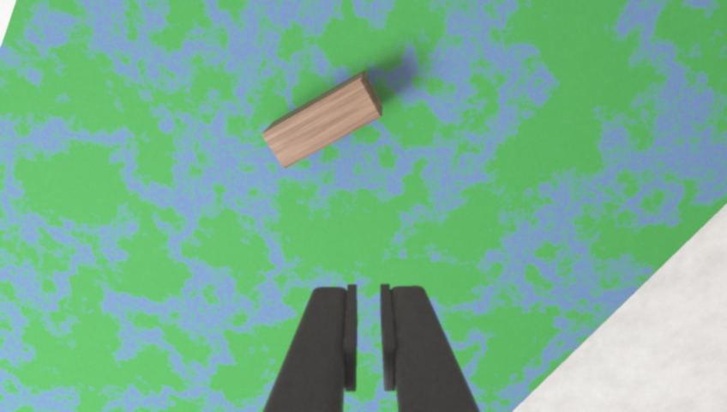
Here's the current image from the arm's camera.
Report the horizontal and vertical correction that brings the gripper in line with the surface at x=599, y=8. Right 17.9 centimeters and up 5.8 centimeters.
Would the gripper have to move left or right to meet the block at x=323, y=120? Left.
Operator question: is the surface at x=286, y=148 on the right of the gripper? Nope.
